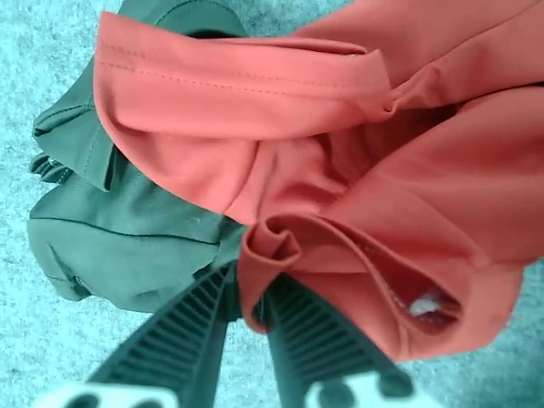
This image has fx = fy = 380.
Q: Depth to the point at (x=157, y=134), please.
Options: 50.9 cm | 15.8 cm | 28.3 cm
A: 15.8 cm
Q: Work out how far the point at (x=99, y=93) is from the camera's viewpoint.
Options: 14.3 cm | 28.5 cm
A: 14.3 cm
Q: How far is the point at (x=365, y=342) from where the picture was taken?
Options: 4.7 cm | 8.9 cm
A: 8.9 cm
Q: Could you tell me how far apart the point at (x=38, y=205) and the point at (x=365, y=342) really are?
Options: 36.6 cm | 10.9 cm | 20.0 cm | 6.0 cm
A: 20.0 cm
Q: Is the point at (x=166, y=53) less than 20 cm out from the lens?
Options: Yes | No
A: Yes
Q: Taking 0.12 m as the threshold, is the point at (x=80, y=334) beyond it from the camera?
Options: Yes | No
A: Yes
